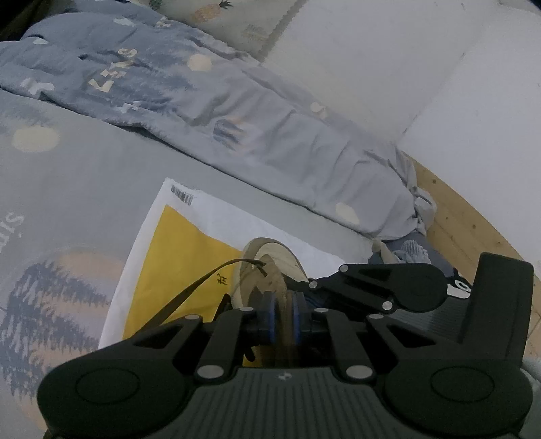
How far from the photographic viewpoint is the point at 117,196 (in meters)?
0.249

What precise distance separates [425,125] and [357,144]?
75.2cm

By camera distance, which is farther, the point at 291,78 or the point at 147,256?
the point at 291,78

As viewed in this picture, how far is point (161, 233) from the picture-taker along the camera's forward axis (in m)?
0.225

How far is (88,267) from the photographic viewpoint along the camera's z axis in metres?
0.166

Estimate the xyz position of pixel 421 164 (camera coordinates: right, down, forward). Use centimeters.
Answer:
(78.2, -41.2, 124.8)

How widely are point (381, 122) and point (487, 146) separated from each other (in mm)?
674

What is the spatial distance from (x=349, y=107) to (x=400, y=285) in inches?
53.36

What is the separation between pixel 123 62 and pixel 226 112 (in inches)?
14.11

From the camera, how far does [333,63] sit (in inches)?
42.11

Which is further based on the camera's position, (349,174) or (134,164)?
(349,174)

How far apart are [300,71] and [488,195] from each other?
1.120 metres

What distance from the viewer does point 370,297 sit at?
0.171m

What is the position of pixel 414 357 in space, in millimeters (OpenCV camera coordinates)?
(38, 35, 61)

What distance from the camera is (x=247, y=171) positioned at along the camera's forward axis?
0.558m

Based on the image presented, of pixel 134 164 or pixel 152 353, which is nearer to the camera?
pixel 152 353

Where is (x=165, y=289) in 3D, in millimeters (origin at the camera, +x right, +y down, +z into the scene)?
(-97, 43, 189)

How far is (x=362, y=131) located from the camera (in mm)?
1134

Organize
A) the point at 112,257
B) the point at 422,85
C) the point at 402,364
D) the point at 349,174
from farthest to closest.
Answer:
the point at 422,85
the point at 349,174
the point at 112,257
the point at 402,364

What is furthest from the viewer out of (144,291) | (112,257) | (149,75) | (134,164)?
(149,75)

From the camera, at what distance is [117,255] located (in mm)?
197

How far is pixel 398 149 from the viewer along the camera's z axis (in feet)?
4.056

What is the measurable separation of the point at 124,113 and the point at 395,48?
1460 millimetres
